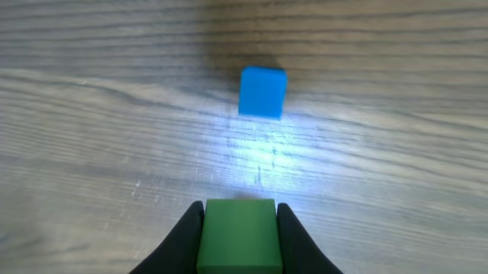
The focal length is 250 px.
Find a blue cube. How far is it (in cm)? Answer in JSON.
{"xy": [262, 92], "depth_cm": 15.0}
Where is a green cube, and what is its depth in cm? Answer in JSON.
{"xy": [238, 243], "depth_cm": 7.8}
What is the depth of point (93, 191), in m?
0.217
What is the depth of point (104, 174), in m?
0.210
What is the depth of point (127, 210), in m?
0.221
